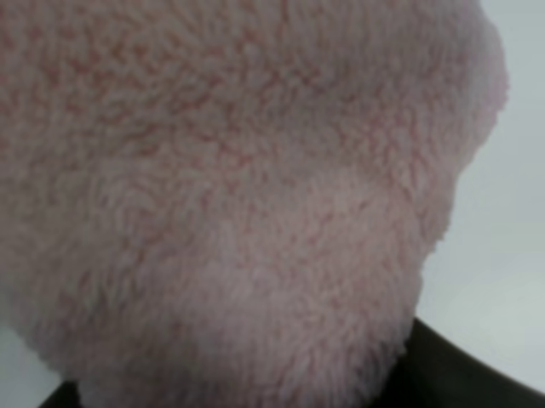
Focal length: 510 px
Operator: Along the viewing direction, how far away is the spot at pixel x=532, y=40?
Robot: about 8.7 inches
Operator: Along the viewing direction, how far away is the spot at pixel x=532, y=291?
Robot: about 8.2 inches
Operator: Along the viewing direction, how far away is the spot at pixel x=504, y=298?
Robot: about 8.3 inches
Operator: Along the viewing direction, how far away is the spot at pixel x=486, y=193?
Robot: about 8.5 inches
